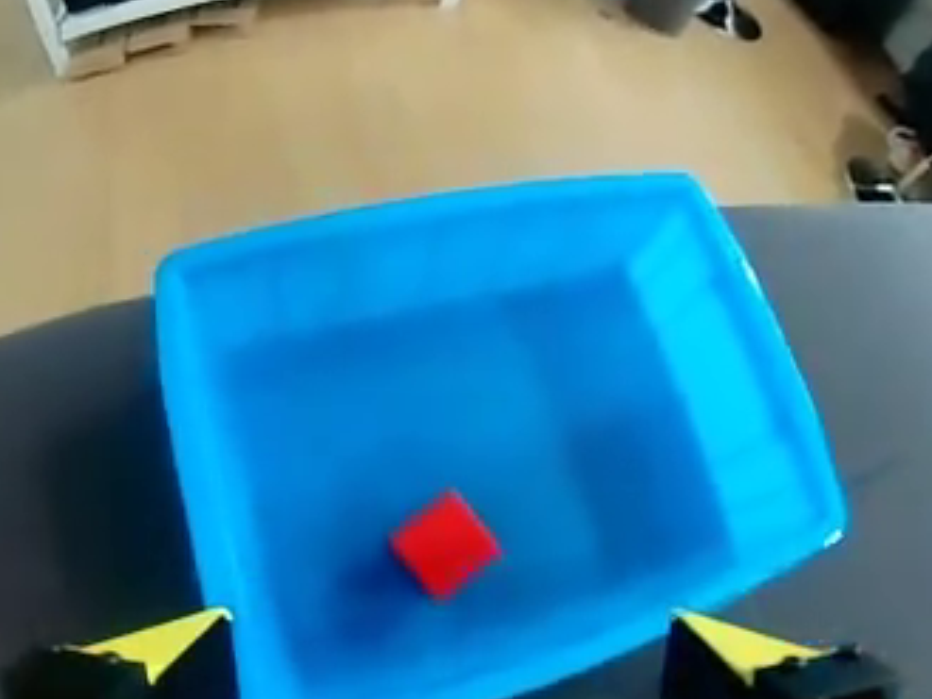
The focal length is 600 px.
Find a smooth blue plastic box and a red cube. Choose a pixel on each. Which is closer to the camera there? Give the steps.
Smooth blue plastic box: at (621, 391), depth ≈ 27.2 cm
Red cube: at (443, 544), depth ≈ 20.6 cm
Depths: 20.6 < 27.2
Closer to the camera: red cube
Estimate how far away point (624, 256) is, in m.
0.274
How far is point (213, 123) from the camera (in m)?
1.162
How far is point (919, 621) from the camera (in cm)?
25.8
